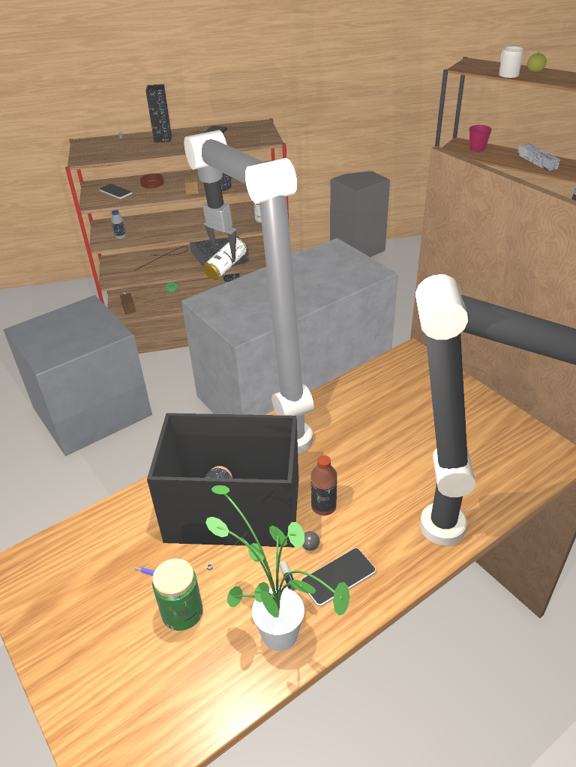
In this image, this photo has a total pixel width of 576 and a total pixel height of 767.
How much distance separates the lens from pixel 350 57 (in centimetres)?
332.1

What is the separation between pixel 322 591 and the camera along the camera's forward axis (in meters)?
1.402

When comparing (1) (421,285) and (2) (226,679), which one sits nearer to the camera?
(1) (421,285)

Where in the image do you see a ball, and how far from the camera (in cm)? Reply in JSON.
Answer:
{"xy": [310, 541], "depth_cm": 146.3}

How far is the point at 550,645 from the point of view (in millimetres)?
2070

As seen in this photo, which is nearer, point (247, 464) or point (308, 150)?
point (247, 464)

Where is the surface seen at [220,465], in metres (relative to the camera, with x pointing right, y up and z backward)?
(-0.165, -0.200, -1.619)

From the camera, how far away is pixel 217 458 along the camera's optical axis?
1604 mm

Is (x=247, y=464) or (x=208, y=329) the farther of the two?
(x=208, y=329)

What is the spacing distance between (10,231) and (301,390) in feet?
8.501

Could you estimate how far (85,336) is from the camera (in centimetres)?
263.5

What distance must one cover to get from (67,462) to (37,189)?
5.112 ft

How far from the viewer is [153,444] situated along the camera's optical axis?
109.76 inches

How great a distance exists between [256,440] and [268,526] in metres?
0.209

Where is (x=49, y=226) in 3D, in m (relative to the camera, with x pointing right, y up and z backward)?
(-1.282, 0.846, -3.577)

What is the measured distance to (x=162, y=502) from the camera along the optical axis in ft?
4.667

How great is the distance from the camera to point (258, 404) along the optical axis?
2660 mm

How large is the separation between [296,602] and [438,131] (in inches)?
79.39

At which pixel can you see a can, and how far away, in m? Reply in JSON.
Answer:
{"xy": [223, 260], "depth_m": 1.754}
